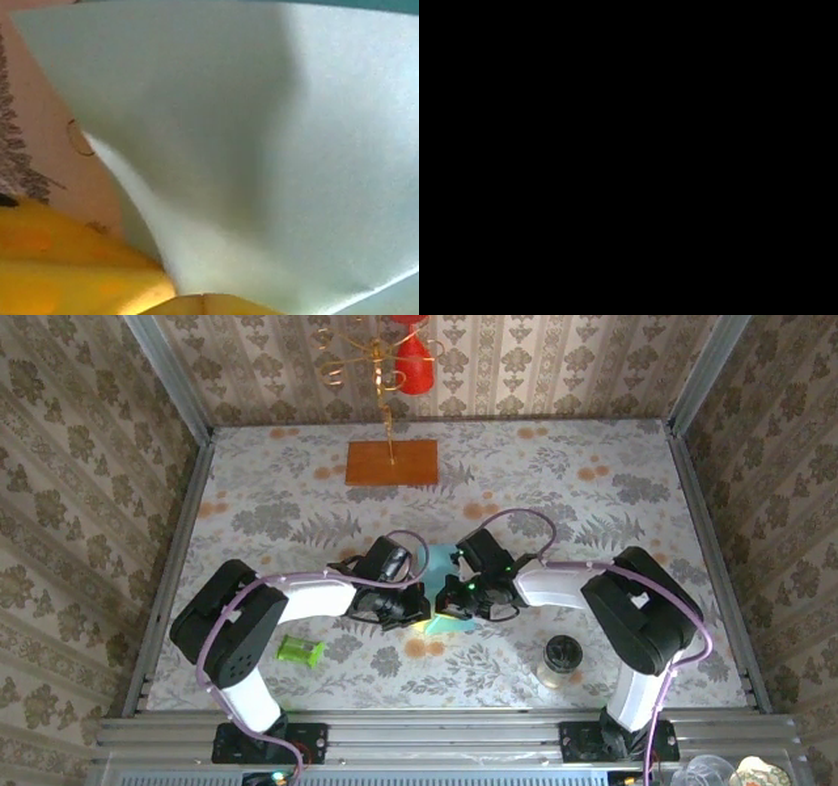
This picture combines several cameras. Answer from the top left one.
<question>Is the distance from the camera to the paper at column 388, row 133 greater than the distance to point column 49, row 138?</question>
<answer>No</answer>
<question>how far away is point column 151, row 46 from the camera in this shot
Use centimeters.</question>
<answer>~8.3 centimeters</answer>
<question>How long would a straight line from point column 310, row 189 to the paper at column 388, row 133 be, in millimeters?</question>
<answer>~14 millimeters</answer>
